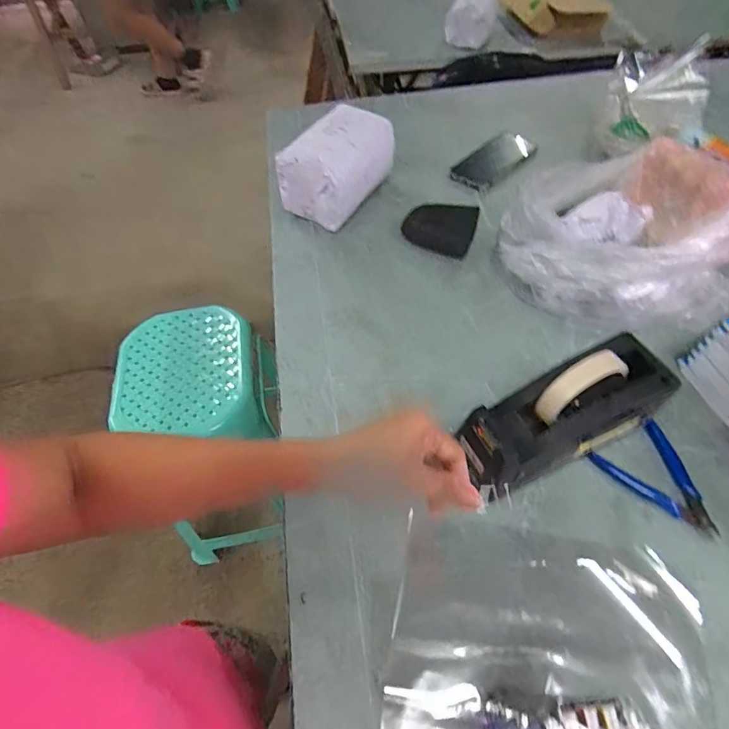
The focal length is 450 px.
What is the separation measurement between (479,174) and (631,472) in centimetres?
56.1

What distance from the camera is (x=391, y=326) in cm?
60.0

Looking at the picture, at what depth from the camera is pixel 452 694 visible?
39.0 centimetres

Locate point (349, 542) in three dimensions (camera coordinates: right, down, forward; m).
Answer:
(-0.015, 0.172, 0.435)

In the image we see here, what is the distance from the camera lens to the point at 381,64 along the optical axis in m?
1.55

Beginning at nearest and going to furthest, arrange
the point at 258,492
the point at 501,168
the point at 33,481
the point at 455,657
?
the point at 33,481 < the point at 258,492 < the point at 455,657 < the point at 501,168

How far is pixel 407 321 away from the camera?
0.61 m

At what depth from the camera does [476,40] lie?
1.57 metres

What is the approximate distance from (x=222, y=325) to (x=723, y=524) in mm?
869

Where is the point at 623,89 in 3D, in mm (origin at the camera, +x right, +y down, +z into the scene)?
(487, -518, 846)

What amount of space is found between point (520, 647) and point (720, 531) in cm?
23.1

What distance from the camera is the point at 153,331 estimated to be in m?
0.95

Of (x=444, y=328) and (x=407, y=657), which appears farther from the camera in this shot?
(x=444, y=328)

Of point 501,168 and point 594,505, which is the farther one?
point 501,168

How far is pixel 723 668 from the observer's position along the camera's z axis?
0.37 meters

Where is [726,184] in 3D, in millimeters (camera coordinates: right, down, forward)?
(454, -225, 563)

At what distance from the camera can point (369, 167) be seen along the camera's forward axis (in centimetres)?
69.2

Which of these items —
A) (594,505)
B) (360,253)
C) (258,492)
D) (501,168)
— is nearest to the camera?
(258,492)

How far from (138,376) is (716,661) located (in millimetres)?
937

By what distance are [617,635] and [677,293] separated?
0.40 m

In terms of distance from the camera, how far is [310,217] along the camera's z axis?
71.0 cm

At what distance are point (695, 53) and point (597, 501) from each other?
0.84 metres

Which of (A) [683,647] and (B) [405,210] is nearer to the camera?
(A) [683,647]
